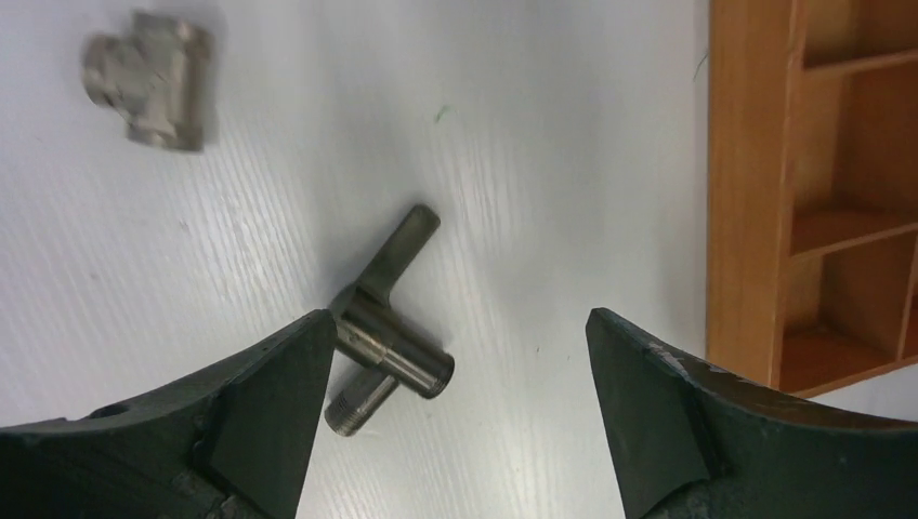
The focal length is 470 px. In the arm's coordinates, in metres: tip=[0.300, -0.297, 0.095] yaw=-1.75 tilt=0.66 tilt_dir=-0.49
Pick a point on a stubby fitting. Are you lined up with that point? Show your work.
Stubby fitting: pixel (144, 67)
Going straight down, the gripper lands at: (422, 255)
Error right in the image: about -0.100 m
Error up in the image: about 0.082 m
Image right, in the arm's axes = (cos(yaw), sin(yaw)) = (cos(-1.75), sin(-1.75)) = (-0.178, -0.984)
Image up, in the arm's axes = (-sin(yaw), cos(yaw)) = (0.984, -0.178)
Move = error right * image right + error up * image up = -0.100 * (-0.178, -0.984) + 0.082 * (0.984, -0.178) = (0.098, 0.084) m
Target = tip + move = (0.300, -0.297) + (0.098, 0.084) = (0.398, -0.213) m
Distance to move = sqrt(0.098^2 + 0.084^2) = 0.129 m
Lined up (within 0.02 m)? 0.129 >= 0.02, so no
